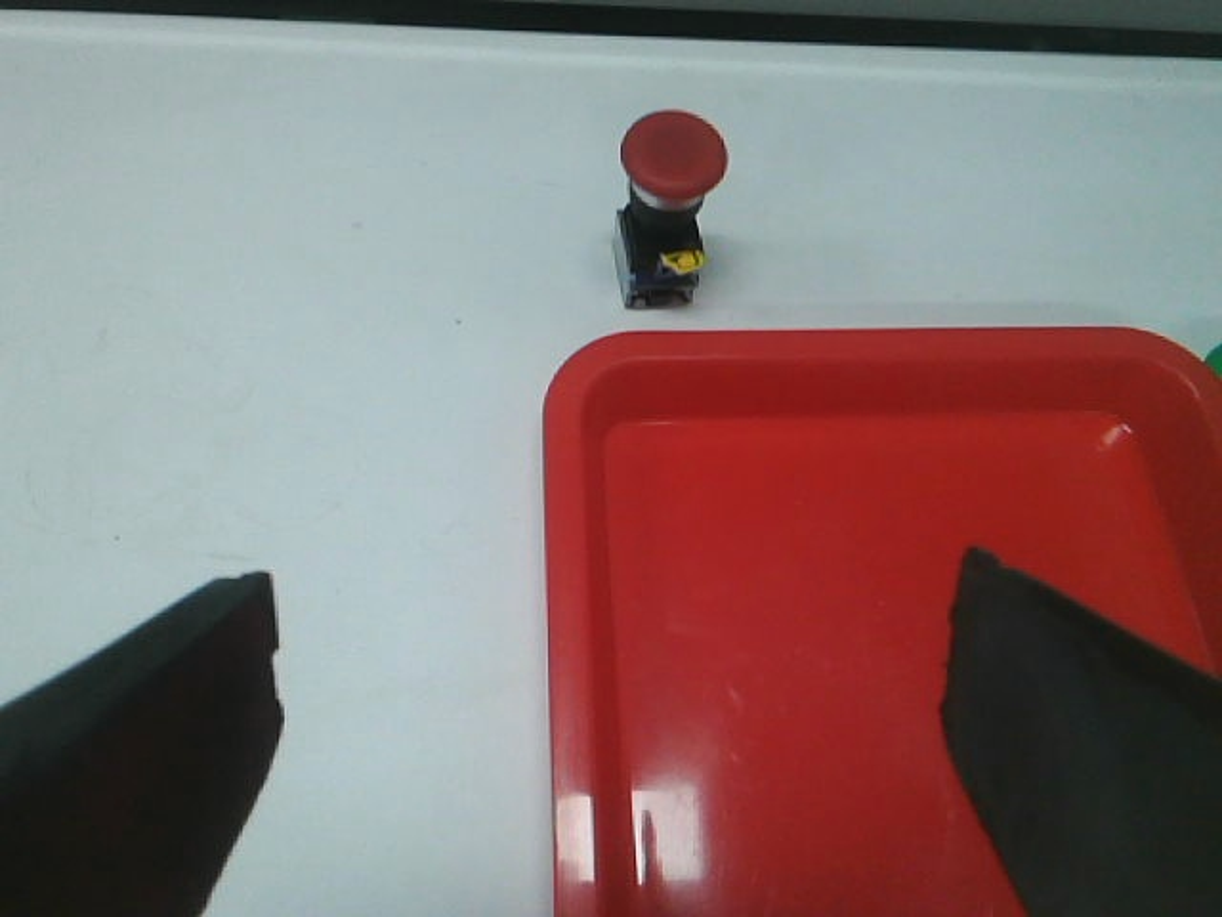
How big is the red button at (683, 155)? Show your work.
Real size ≈ 3.8 cm
Edges: (621, 155), (726, 155)
Apparent size = 726 - 621 = 105 px
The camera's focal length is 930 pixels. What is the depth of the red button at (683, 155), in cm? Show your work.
Depth = focal length × real size / apparent size = 930 × 3.8 / 105 = 33.7 cm
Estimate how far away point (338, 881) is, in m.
0.292
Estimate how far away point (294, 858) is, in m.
0.294
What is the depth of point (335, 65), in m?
0.441
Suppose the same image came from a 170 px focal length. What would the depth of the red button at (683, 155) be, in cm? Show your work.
Depth = focal length × real size / apparent size = 170 × 3.8 / 105 = 6.2 cm
